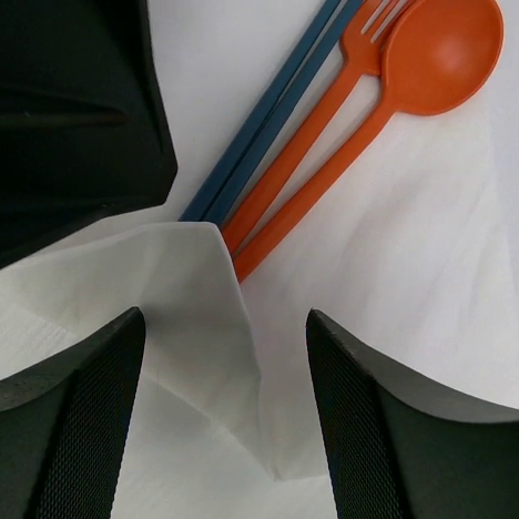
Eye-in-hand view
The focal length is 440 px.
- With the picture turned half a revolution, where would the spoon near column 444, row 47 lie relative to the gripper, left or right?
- left
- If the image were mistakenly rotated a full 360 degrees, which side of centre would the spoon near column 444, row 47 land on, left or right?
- right
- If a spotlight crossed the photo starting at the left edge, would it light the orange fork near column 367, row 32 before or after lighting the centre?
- after
